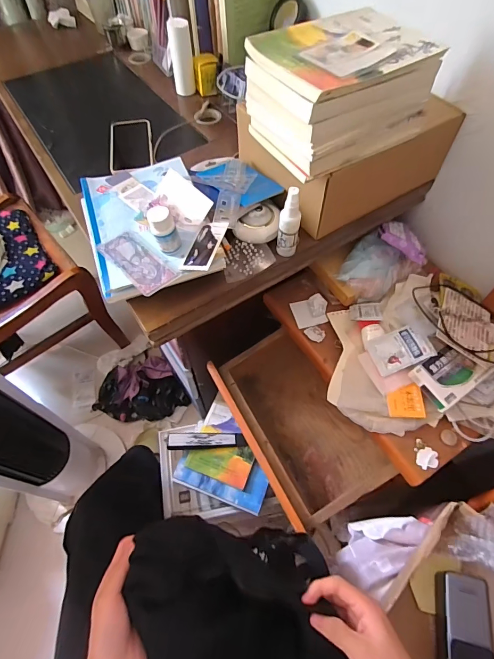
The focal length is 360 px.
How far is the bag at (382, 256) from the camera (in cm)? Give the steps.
Endpoints: (348, 286), (415, 235)
True size ≈ 16.1 cm
Size in pixels = √((415 - 348)² + (286 - 235)²) = 84 px
Distance from the camera = focal length × true size / size in pixels = 360 × 16.1 / 84 = 69.0 cm
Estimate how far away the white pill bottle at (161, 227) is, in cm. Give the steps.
Endpoints: (156, 205), (170, 254)
True size ≈ 7.2 cm
Size in pixels = √((170 - 156)² + (254 - 205)²) = 51 px
Distance from the camera = focal length × true size / size in pixels = 360 × 7.2 / 51 = 50.8 cm
